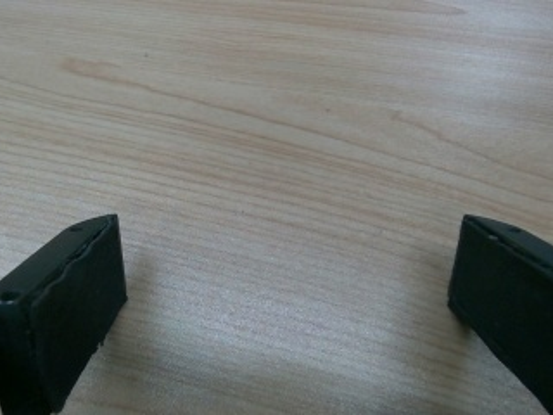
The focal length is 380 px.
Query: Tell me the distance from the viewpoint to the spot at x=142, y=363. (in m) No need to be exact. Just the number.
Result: 0.09
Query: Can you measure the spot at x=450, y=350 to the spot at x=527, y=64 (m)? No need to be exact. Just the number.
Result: 0.10
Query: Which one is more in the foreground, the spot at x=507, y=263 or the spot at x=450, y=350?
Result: spot at x=507, y=263
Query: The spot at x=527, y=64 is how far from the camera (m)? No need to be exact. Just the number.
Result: 0.14
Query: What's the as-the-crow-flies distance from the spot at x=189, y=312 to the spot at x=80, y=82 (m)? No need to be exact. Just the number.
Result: 0.09
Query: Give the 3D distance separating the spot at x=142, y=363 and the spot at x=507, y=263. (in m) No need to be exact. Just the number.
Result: 0.08
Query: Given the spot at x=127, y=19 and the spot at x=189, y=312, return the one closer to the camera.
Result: spot at x=189, y=312
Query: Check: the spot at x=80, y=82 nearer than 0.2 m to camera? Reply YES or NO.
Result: YES.
